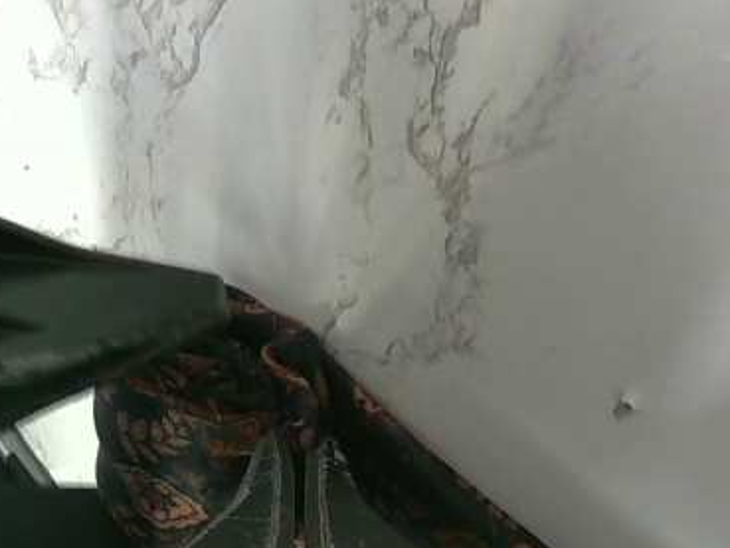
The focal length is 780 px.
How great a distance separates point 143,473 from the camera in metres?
0.149

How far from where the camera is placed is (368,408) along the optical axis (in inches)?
5.71

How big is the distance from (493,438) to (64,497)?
100 mm

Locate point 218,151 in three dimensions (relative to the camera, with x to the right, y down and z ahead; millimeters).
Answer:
(-30, -25, 161)

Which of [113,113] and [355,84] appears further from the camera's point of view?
[113,113]

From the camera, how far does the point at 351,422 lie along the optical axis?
14.8 cm

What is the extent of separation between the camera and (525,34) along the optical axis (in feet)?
0.337

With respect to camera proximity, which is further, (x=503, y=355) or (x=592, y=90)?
(x=503, y=355)

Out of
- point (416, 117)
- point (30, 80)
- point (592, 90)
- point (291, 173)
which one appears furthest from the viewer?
point (30, 80)

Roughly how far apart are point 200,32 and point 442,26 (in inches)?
2.37

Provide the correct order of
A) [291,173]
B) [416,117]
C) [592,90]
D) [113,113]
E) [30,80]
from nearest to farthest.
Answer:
1. [592,90]
2. [416,117]
3. [291,173]
4. [113,113]
5. [30,80]

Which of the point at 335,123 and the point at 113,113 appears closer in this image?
the point at 335,123

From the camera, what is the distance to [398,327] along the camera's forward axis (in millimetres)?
137

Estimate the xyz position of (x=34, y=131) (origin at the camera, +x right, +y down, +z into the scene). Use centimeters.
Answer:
(-9.8, -4.2, 22.8)

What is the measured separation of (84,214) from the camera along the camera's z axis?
0.722ft

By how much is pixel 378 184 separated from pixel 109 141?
0.309ft

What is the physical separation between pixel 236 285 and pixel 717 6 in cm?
11.3

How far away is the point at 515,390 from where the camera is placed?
121 mm

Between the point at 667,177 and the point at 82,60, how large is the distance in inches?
5.87

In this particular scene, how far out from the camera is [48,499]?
16.6 cm

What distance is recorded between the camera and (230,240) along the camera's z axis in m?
0.168

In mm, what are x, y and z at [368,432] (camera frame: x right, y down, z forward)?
(1, 30, 145)

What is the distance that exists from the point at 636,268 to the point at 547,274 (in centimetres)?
1.3
